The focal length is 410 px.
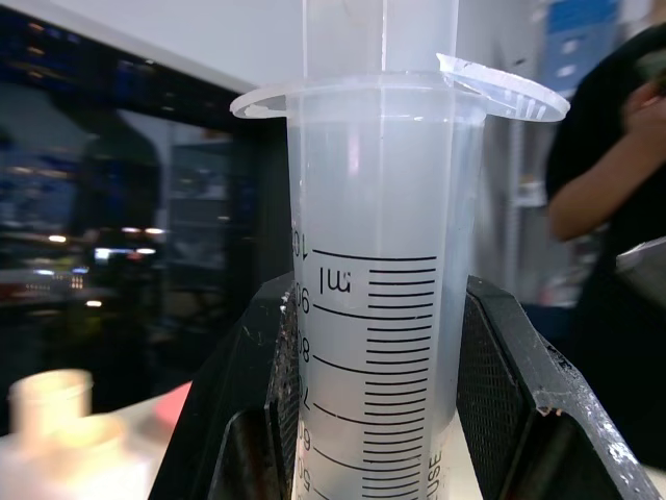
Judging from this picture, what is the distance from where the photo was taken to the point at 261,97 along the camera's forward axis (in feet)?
0.259

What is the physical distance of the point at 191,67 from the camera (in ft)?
2.957

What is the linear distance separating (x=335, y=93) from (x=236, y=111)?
28 mm

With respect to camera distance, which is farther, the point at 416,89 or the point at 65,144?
the point at 65,144

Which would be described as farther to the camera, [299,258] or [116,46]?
[116,46]

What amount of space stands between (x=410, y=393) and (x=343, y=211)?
1.40 inches

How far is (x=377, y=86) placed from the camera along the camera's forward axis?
0.065 meters

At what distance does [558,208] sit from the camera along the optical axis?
0.752 metres

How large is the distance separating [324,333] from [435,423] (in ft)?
0.095

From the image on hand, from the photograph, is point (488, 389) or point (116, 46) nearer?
point (488, 389)

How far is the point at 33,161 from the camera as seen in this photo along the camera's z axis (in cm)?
85.1

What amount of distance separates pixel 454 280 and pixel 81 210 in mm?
1035

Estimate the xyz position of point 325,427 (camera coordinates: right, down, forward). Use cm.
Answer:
(-0.1, 3.5, 8.1)

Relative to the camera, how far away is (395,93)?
0.215 feet

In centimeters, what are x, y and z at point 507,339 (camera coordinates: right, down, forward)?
(2.9, 1.5, 6.8)

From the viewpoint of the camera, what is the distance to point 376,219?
0.068 meters

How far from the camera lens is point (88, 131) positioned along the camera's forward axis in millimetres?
903

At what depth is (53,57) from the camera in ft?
2.636

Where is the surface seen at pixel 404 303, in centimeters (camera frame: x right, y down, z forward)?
(1.2, 0.9, 7.1)

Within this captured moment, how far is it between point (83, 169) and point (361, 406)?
102.7 centimetres
